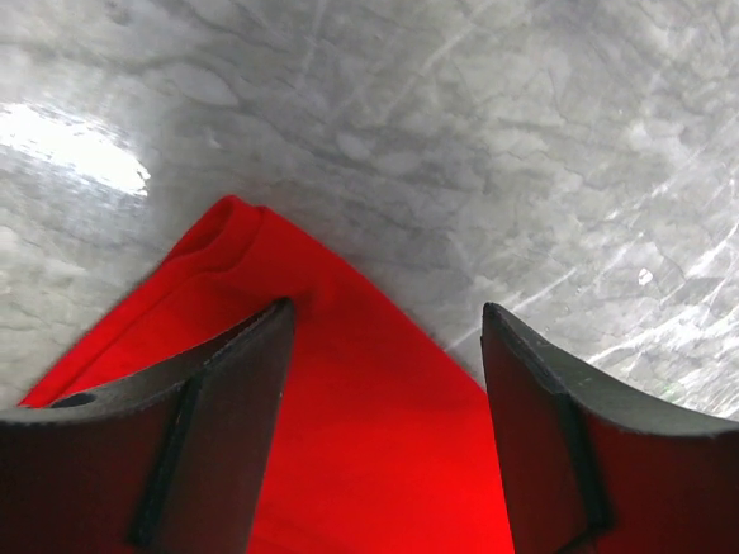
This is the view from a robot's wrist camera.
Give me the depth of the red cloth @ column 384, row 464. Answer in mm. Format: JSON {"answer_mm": 195}
